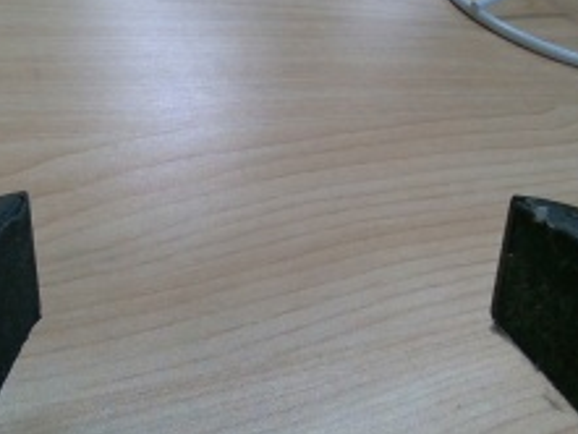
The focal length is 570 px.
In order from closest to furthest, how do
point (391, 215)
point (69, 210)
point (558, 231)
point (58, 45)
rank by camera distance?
1. point (558, 231)
2. point (69, 210)
3. point (391, 215)
4. point (58, 45)

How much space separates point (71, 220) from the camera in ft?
0.51

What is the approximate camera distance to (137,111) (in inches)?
7.62

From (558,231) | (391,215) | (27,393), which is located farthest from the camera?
(391,215)

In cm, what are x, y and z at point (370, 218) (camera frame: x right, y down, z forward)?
(2.5, 0.0, 18.4)

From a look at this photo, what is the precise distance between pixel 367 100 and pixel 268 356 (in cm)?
12.4

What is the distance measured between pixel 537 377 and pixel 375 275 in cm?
4.8

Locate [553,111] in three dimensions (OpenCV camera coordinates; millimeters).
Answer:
(109, -44, 255)

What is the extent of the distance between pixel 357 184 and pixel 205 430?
0.10 metres

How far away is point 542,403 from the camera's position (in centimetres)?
15.2

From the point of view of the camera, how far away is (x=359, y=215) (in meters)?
0.18

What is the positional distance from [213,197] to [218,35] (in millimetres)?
97

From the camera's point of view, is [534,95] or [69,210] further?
[534,95]

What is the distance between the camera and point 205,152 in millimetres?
187

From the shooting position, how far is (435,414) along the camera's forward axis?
0.14 meters

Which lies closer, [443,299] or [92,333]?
[92,333]

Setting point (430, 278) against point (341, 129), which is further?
point (341, 129)

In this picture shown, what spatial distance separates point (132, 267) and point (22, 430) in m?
0.05

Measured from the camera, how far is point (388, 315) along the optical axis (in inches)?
6.29

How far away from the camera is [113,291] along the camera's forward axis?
143mm

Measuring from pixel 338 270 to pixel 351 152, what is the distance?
0.05 meters

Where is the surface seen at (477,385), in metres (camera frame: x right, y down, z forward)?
(0.047, 0.043, 0.151)

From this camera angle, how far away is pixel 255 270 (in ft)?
0.52
